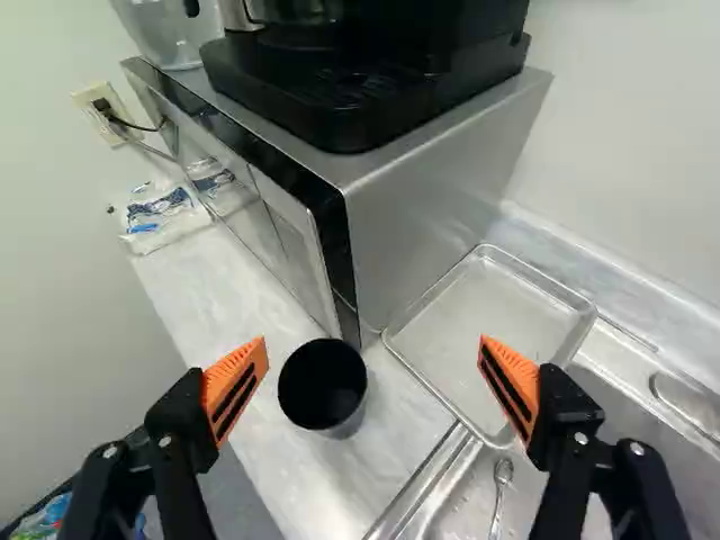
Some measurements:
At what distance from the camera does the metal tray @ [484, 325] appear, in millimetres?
479 mm from the camera.
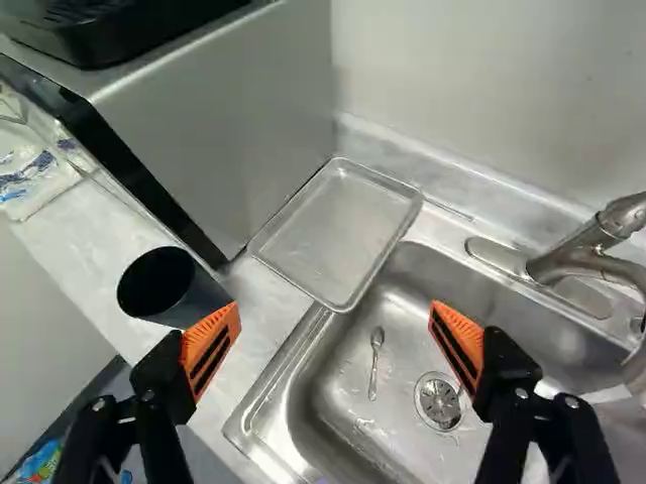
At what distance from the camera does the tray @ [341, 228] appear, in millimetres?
505 mm from the camera.
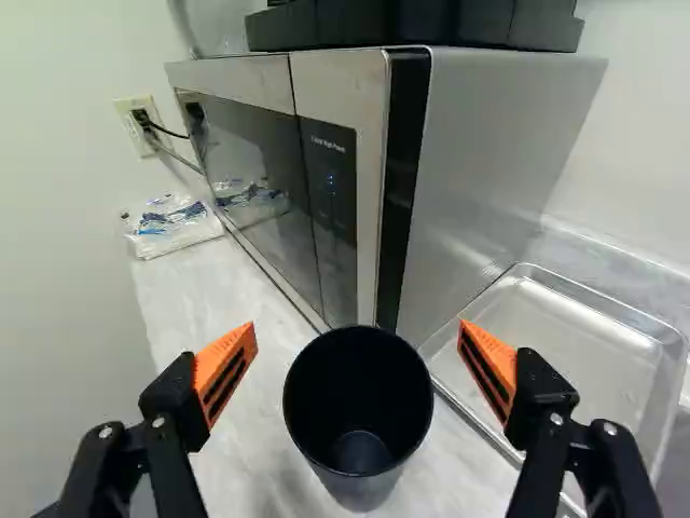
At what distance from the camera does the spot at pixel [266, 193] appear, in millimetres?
287 mm from the camera.
